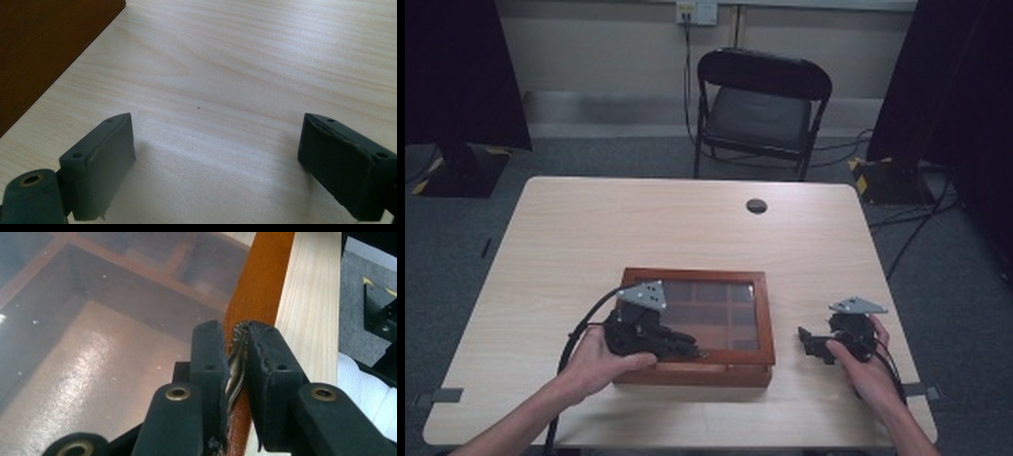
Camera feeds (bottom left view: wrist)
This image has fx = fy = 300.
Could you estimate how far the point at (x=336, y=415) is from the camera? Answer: roughly 0.064 metres
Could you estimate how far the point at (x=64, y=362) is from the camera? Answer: roughly 0.150 metres
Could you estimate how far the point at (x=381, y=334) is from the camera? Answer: roughly 1.379 metres
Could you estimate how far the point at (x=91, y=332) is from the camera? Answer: roughly 0.165 metres
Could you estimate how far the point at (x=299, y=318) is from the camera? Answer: roughly 0.274 metres
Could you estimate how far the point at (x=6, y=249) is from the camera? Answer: roughly 0.180 metres
